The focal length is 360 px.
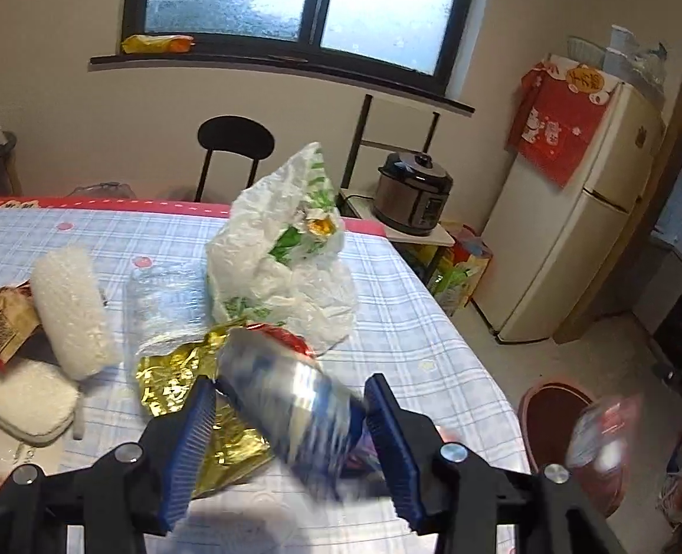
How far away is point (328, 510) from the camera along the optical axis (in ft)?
0.87

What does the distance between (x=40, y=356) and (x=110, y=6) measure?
4.070ft

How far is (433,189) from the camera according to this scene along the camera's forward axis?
1249 millimetres

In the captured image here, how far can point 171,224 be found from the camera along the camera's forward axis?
1.751ft

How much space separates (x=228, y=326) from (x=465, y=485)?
0.28 m

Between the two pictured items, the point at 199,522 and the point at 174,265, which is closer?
the point at 199,522

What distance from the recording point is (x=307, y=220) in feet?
1.26

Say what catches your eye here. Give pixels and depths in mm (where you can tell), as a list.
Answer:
- white plastic bag [285,253]: 405 mm
- bin [556,430]: 545 mm
- blurred crushed can [291,394]
- blurred tray [597,436]

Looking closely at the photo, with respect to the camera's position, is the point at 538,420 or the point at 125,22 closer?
the point at 538,420

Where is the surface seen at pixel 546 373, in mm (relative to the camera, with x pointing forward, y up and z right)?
(1629, -479, 1089)

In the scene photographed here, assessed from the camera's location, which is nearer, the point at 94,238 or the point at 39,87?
the point at 94,238

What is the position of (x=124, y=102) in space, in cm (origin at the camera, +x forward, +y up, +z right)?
(102.8, 64.5, -75.0)

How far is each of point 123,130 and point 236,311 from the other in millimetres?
1156

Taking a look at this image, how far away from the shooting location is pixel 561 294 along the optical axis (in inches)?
62.44

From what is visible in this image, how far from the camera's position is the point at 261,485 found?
0.27 m

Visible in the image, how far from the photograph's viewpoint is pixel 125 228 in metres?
0.50

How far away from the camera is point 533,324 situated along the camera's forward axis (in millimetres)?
1674

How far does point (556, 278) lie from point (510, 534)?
1.51 m
